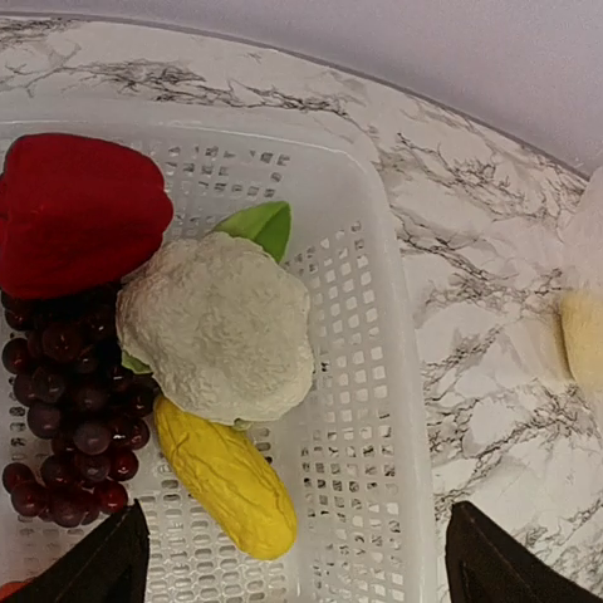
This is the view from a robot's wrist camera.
Input: If a background remover erased everything farther away than the nearer of the green leaf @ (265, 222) and the red pepper @ (81, 204), would the green leaf survive?
Output: no
Input: In a depth map coloured red for near and blue for far, would the red pepper @ (81, 204) be bluer than the green leaf?
Output: no
Input: If you walked around to the far side and faced the camera, would the cauliflower be on your right or left relative to the red pepper @ (81, 204)?
Output: left
Input: If x increases rightward in the image, is the image x of the red pepper @ (81, 204) minus the image x of the cauliflower positive or negative?
Output: negative
Input: With y pointing up, when moving the mouse from the cauliflower to the red pepper @ (81, 204), is the vertical offset positive or negative?
Output: positive
